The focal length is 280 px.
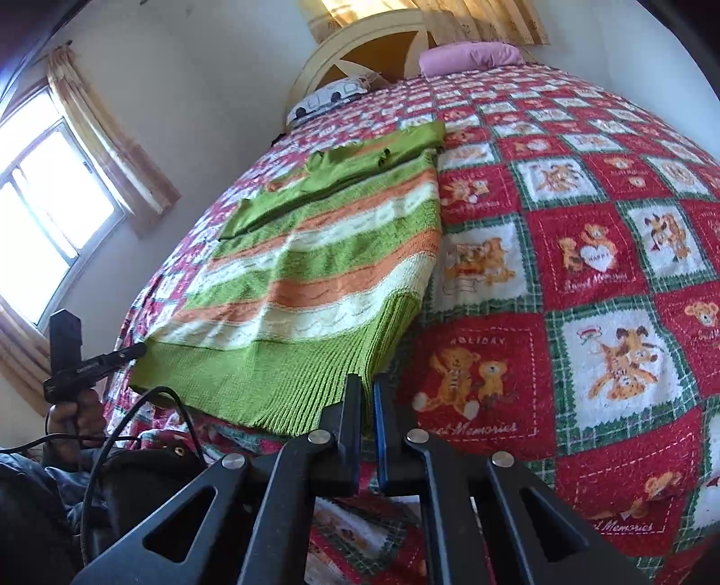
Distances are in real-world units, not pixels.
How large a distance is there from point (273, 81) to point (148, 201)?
130.8 cm

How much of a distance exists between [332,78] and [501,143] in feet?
6.201

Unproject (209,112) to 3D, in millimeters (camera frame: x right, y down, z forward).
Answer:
(-1327, -1718, 1666)

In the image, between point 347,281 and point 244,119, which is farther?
point 244,119

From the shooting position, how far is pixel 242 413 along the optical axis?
18.5 cm

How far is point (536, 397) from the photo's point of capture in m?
0.114

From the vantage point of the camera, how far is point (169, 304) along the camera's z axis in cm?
47.5

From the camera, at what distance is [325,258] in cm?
27.6

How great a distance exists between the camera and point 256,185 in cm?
74.9

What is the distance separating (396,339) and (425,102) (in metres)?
0.802

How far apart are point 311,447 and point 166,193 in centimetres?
201.5

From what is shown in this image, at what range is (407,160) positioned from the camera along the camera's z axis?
0.333 metres

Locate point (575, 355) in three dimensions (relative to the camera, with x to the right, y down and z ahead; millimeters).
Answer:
(116, 25, 117)

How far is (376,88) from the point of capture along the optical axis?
1.309 m

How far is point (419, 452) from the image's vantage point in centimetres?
7.0

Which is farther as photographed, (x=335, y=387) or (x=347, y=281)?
(x=347, y=281)

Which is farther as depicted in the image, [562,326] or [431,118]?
[431,118]
